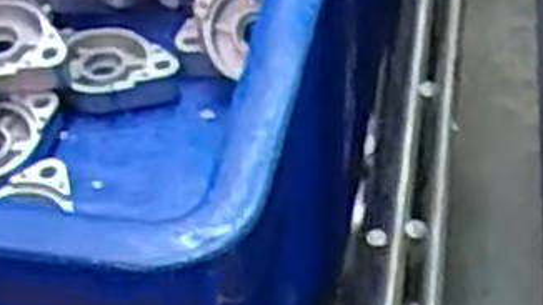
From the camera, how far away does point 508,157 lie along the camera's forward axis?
1357 millimetres

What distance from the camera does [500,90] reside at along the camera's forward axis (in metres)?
1.494

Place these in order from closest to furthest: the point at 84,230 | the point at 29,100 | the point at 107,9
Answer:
the point at 84,230 < the point at 29,100 < the point at 107,9

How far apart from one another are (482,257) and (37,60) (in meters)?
0.778

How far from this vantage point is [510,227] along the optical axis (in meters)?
1.319

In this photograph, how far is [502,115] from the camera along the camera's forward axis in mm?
1467

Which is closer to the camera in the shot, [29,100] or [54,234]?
[54,234]

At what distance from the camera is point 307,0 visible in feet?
1.064

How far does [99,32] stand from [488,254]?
0.732 meters

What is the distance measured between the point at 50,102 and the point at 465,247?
30.04 inches

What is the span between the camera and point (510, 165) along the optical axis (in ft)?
4.451

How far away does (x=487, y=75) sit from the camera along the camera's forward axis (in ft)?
4.781

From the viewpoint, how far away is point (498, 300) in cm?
128.4

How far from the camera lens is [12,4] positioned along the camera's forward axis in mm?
701

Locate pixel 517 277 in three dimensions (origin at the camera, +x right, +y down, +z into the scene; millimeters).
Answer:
(286, 146, 1292)

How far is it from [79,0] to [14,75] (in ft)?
0.338

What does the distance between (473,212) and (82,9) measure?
2.296 feet

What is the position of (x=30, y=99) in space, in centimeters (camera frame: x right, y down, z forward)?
(-14.7, -3.3, 66.3)

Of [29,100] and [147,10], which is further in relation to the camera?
[147,10]

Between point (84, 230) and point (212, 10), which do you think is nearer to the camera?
point (84, 230)

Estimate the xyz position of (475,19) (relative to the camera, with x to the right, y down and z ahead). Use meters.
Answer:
(0.273, -0.178, 1.498)

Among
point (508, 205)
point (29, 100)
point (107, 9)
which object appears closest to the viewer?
point (29, 100)

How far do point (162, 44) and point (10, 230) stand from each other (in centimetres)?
45.9
